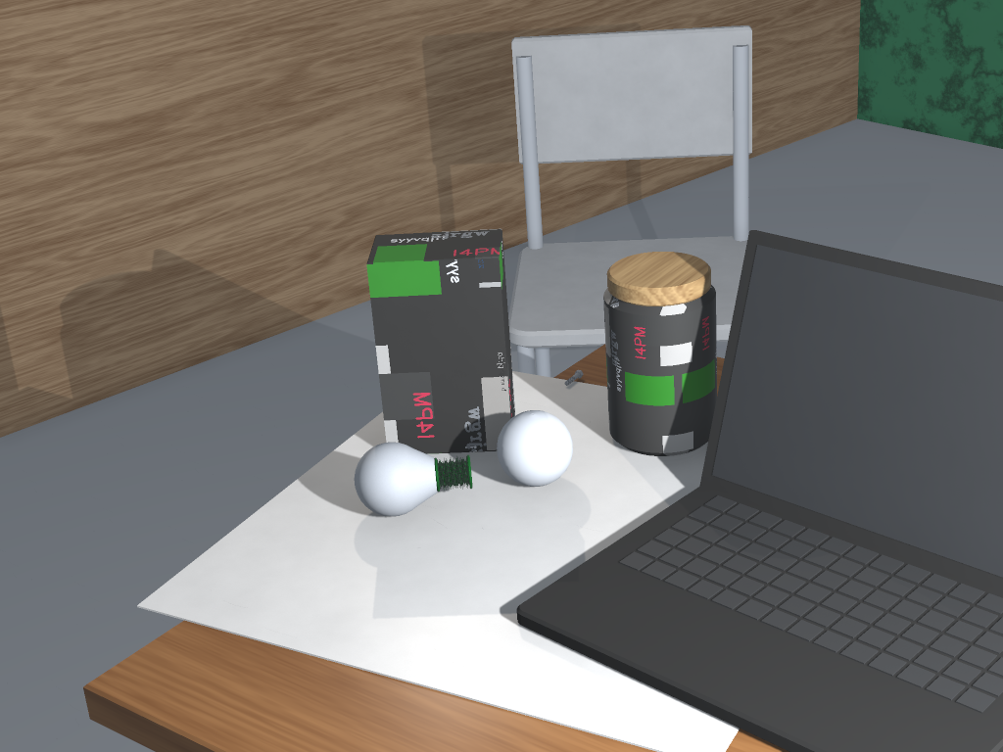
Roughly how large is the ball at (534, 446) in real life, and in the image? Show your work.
True span ~ 5.5 cm
Endpoints: (534, 410), (534, 486)
Span in pixels = 486 - 410 = 76 px
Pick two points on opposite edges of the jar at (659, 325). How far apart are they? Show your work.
True span ~ 15.5 cm
Endpoints: (658, 251), (663, 455)
Span in pixels = sqrt((663 - 658)**2 + (455 - 251)**2) = 204 px
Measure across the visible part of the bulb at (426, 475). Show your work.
True span ~ 8.4 cm
Endpoints: (354, 483), (470, 471)
Span in pixels = sqrt((470 - 354)**2 + (483 - 471)**2) = 117 px
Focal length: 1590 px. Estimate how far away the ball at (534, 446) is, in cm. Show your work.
Depth = focal length * true span / span in pixels = 1590 * 5.5 / 76 = 115.1 cm
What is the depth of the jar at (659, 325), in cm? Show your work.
Depth = focal length * true span / span in pixels = 1590 * 15.5 / 204 = 120.8 cm
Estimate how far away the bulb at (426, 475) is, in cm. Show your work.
Depth = focal length * true span / span in pixels = 1590 * 8.4 / 117 = 114.2 cm
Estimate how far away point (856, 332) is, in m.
1.064
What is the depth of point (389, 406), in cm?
123.2
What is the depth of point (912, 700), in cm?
91.0
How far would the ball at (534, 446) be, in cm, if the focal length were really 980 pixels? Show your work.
Depth = focal length * true span / span in pixels = 980 * 5.5 / 76 = 70.9 cm
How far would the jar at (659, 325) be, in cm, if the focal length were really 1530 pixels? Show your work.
Depth = focal length * true span / span in pixels = 1530 * 15.5 / 204 = 116.2 cm
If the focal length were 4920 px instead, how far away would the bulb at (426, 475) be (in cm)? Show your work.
Depth = focal length * true span / span in pixels = 4920 * 8.4 / 117 = 353.2 cm
